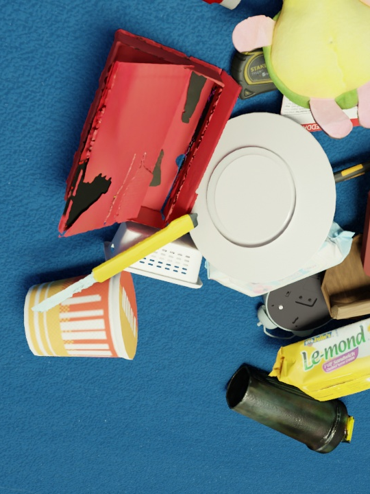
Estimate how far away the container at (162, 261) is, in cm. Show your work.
Edges: (105, 242), (201, 266)
Real size across the line of sight ≈ 13.1 cm
Size in the image = sqrt((201 - 105)^2 + (266 - 242)^2) = 99 px
Focal length ≈ 630 px
Distance from the camera = focal length * real size / size in the image = 630 * 13.1 / 99 = 83.4 cm
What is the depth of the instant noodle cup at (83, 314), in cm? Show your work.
Edges: (23, 315), (137, 315)
Real size across the line of sight ≈ 15.1 cm
Size in the image = 137 - 23 = 114 px
Distance from the camera = focal length * real size / size in the image = 630 * 15.1 / 114 = 83.4 cm
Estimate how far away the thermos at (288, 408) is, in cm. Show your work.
Edges: (226, 386), (348, 434)
Real size across the line of sight ≈ 21.6 cm
Size in the image = sqrt((348 - 226)^2 + (434 - 386)^2) = 131 px
Distance from the camera = focal length * real size / size in the image = 630 * 21.6 / 131 = 103.9 cm
